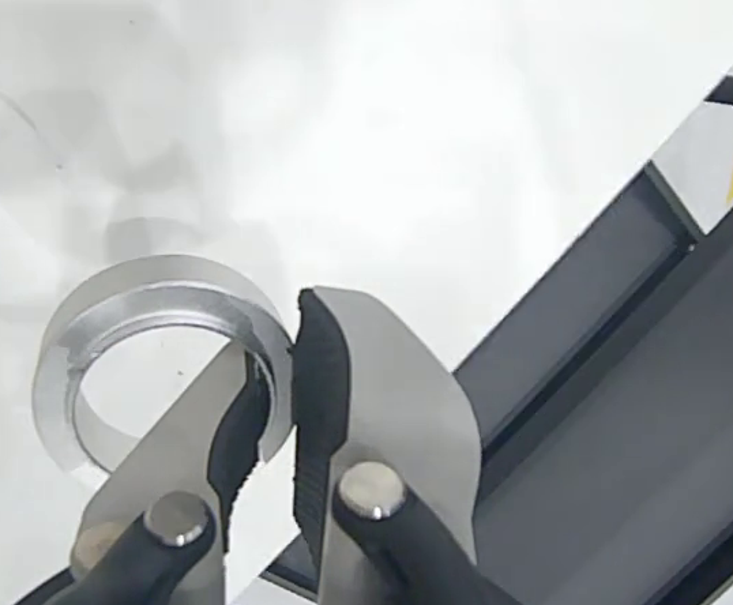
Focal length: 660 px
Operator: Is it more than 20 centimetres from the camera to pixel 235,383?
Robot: No.
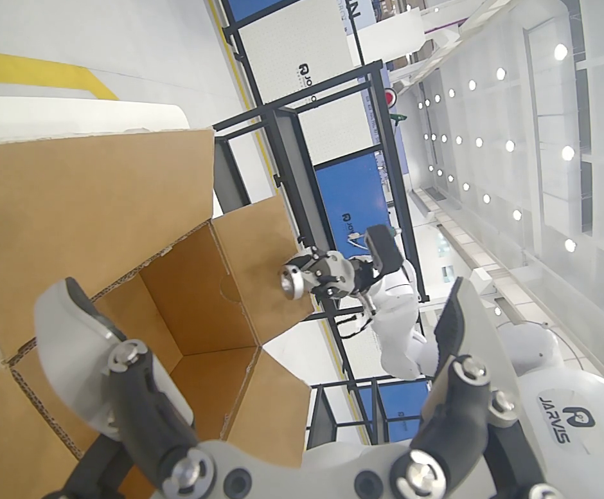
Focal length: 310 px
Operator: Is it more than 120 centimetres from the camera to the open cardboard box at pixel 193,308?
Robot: No.
